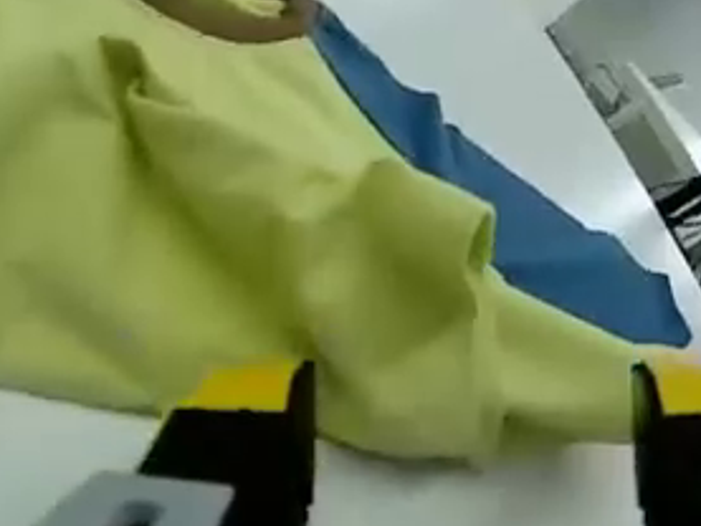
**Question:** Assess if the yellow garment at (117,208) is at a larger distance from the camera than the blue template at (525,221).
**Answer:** Nope

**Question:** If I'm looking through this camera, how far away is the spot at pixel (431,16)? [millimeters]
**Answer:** Around 415 mm

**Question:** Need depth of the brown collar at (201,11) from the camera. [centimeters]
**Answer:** Around 20.4 cm

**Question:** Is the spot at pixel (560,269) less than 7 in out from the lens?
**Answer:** Nope

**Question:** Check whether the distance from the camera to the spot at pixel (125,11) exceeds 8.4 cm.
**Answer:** Yep

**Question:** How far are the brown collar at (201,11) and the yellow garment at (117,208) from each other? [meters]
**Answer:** Around 0.115 m

